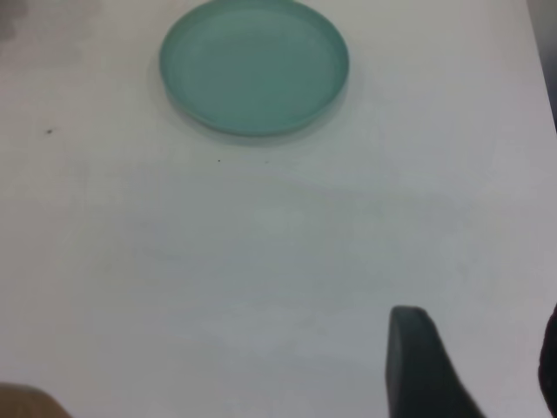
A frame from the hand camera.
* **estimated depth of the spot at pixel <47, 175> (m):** 0.512
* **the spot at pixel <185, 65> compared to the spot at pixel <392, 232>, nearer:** spot at pixel <392, 232>
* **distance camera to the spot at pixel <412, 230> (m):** 0.491
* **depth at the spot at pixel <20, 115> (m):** 0.548
